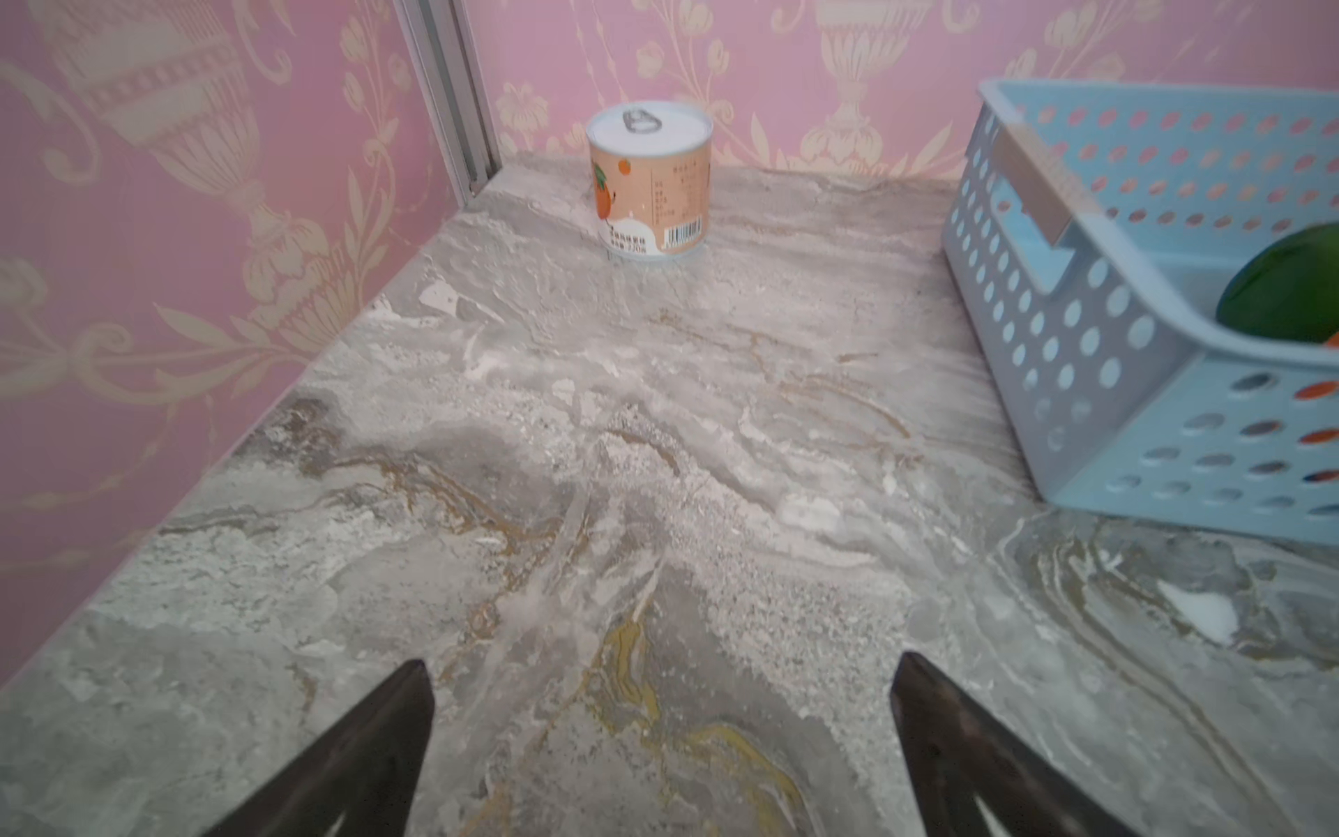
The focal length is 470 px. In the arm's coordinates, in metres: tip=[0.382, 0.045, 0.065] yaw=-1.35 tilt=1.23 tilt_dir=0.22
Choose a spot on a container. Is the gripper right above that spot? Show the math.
Container: at (648, 137)
Going straight down, the gripper lands at: (663, 740)
Gap right in the image ~ -0.009 m
Gap up in the image ~ 0.266 m
Image right, in the arm's axes = (cos(yaw), sin(yaw)) = (cos(-1.35), sin(-1.35)) = (0.219, -0.976)
Image up, in the arm's axes = (-sin(yaw), cos(yaw)) = (0.976, 0.219)
Move = gap right * image right + gap up * image up = -0.009 * (0.219, -0.976) + 0.266 * (0.976, 0.219) = (0.258, 0.067) m
Target = tip + move = (0.382, 0.045) + (0.258, 0.067) = (0.640, 0.112) m
Distance to move = sqrt(0.258**2 + 0.067**2) = 0.267 m
Lined up (within 0.02 m)? 0.267 >= 0.02, so no
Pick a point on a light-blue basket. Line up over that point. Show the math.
Light-blue basket: at (1127, 190)
Going straight down, the gripper lands at: (663, 740)
Gap right in the image ~ 0.265 m
Gap up in the image ~ 0.241 m
Image right, in the arm's axes = (cos(yaw), sin(yaw)) = (cos(-1.35), sin(-1.35)) = (0.219, -0.976)
Image up, in the arm's axes = (-sin(yaw), cos(yaw)) = (0.976, 0.219)
Move = gap right * image right + gap up * image up = 0.265 * (0.219, -0.976) + 0.241 * (0.976, 0.219) = (0.293, -0.206) m
Target = tip + move = (0.382, 0.045) + (0.293, -0.206) = (0.675, -0.161) m
Distance to move = sqrt(0.293**2 + (-0.206)**2) = 0.358 m
Lined up already (within 0.02 m)? 0.358 >= 0.02, so no
